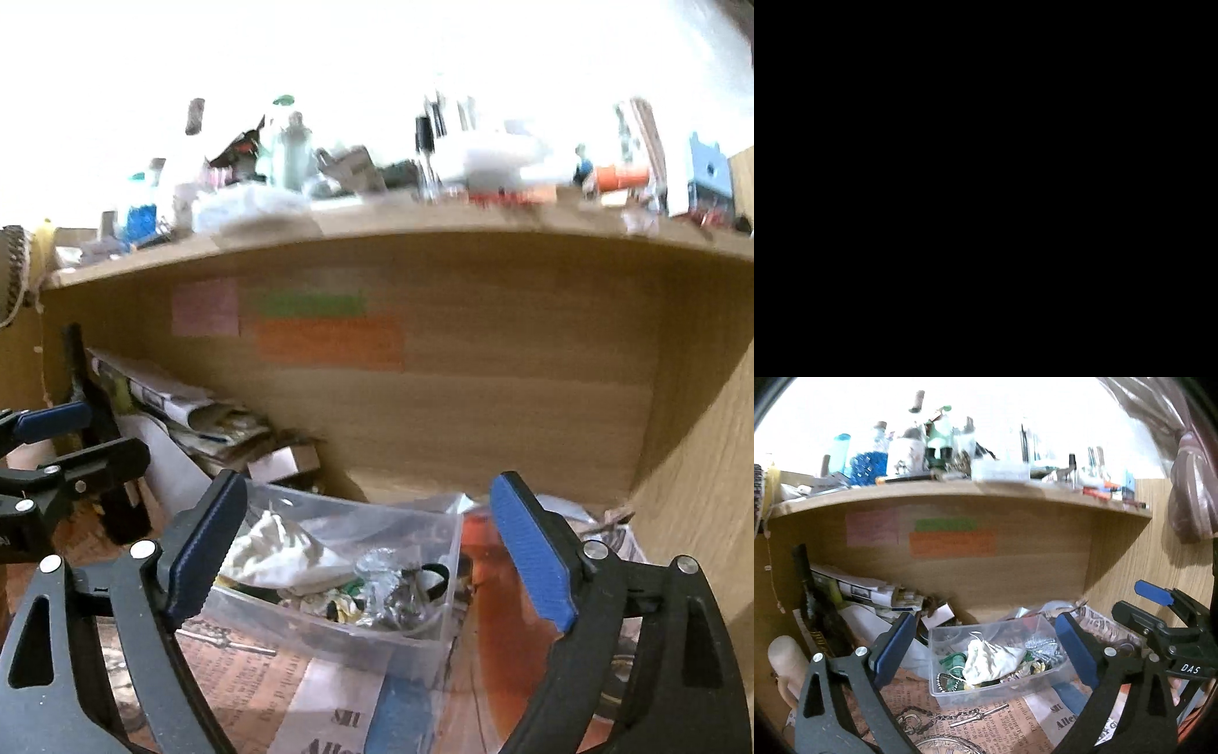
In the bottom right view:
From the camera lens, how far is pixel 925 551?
0.405m

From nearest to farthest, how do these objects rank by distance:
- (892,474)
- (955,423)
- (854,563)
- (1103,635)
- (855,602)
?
(892,474), (955,423), (855,602), (854,563), (1103,635)

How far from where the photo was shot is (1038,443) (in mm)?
344

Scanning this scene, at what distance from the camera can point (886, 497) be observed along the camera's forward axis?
0.551 ft

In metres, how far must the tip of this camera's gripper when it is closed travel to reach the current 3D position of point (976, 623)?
0.383

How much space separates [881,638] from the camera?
0.077 metres

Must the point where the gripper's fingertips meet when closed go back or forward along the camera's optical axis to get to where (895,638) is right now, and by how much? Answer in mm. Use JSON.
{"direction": "back", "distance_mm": 52}

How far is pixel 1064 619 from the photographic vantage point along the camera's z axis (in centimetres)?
10.2

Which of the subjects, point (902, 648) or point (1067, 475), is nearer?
point (902, 648)

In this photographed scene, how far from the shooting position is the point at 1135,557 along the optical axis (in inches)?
12.88

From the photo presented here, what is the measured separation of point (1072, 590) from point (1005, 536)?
297 millimetres

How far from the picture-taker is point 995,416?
1.074 feet

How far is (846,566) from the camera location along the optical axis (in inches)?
14.23

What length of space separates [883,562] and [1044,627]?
414mm

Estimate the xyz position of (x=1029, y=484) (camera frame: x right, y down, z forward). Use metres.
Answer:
(0.052, -0.095, 0.194)

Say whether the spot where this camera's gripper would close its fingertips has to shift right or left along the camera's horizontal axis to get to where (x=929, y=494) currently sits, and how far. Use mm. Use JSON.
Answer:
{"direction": "left", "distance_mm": 61}

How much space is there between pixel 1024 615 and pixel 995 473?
434mm

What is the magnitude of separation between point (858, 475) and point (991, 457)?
0.769ft

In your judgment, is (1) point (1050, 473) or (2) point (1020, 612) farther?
(2) point (1020, 612)

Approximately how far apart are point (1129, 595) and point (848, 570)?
0.740 meters

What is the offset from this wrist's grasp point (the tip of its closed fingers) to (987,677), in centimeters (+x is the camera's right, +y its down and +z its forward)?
(0.3, 12.5, 8.4)

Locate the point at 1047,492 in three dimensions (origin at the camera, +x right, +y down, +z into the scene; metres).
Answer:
(0.077, -0.089, 0.201)

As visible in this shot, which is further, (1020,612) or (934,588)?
(1020,612)

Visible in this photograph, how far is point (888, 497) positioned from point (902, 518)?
8.57 inches

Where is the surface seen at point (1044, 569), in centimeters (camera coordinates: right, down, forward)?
(16.9, 1.4, 48.8)

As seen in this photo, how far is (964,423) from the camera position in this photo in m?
0.241

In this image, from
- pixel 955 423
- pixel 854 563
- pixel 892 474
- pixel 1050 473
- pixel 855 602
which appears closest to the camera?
pixel 892 474
